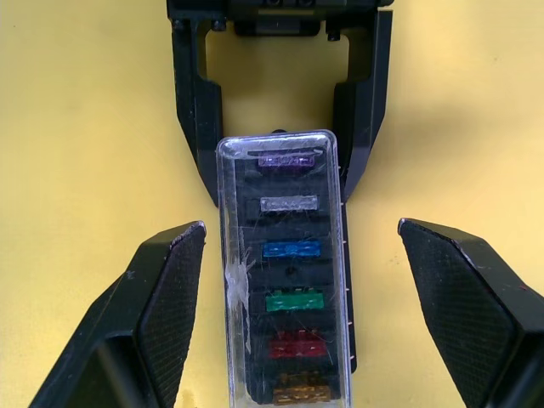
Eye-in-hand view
| the surface at 297,221 observed depth (inches) | 4.6 |
| distance from camera to the surface at 428,303 (inches) | 3.4 |
| distance the surface at 253,110 to the surface at 297,221 (inches) | 2.4 |
| nearer the camera, the surface at 98,183 or the surface at 435,266 | surface at 435,266 |
| the surface at 201,155 depth estimate (inches) | 5.0 |
| the surface at 253,110 depth (inches) | 5.9 |
